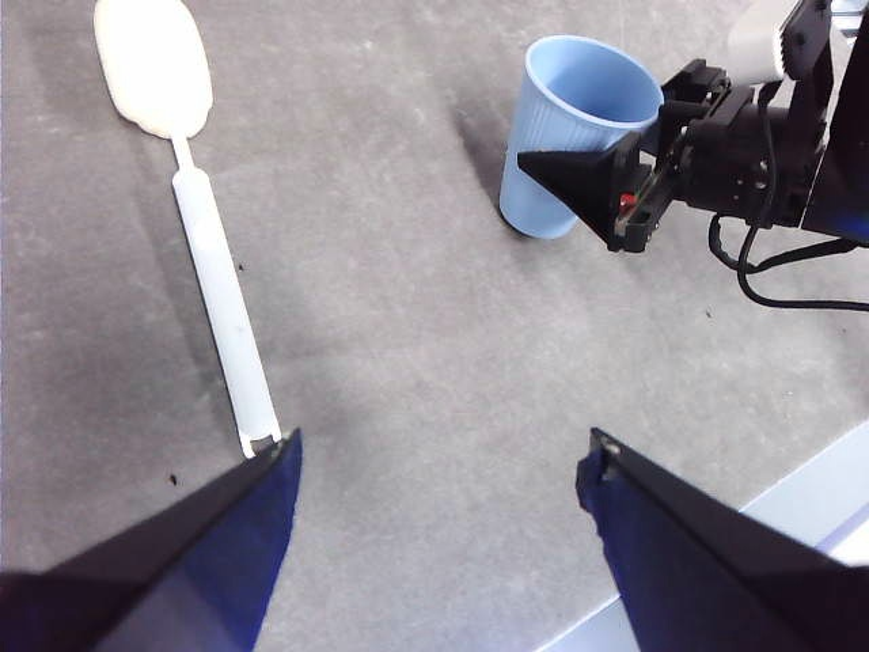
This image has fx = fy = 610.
How far is the brush handle from my fingertips (cm)? Reply in plain English.
=> Around 23.2 cm to the brush handle.
